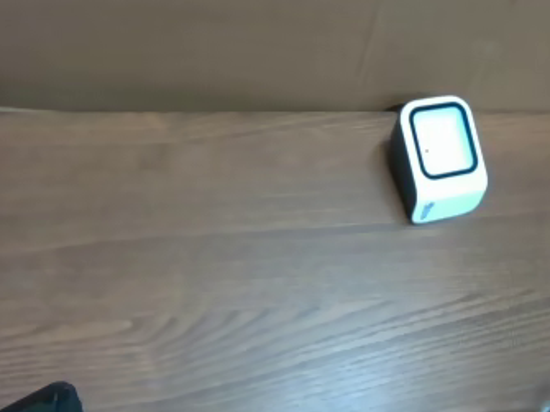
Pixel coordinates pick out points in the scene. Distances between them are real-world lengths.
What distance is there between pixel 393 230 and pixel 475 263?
0.341 feet

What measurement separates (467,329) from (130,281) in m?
0.362

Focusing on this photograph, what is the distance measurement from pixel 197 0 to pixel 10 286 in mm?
338

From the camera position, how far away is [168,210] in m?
0.614

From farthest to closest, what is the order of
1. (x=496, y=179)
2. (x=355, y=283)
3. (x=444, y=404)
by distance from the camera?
(x=496, y=179), (x=355, y=283), (x=444, y=404)

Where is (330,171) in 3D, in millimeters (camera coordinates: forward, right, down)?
(649, 70, -42)

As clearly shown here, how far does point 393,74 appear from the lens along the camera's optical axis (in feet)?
2.115

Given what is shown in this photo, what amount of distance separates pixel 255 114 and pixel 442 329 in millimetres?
346

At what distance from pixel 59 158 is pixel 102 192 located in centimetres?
6.7

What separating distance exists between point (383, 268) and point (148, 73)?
0.345 m

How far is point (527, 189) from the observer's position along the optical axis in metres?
0.649

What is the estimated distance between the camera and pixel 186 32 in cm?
58.4

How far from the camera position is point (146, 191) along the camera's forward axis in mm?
625

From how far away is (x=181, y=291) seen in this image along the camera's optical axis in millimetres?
571

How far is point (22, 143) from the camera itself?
647 mm

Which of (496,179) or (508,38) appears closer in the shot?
(508,38)

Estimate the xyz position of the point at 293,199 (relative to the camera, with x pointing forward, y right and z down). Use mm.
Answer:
(628, 23, -7)

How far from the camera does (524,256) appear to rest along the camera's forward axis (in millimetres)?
604

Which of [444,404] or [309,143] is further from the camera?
[309,143]

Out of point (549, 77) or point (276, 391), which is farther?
point (549, 77)

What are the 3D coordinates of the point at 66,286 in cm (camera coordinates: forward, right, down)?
(56.9, -20.6, 8.2)

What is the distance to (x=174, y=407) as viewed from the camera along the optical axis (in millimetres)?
515

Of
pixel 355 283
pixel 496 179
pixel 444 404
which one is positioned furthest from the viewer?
pixel 496 179
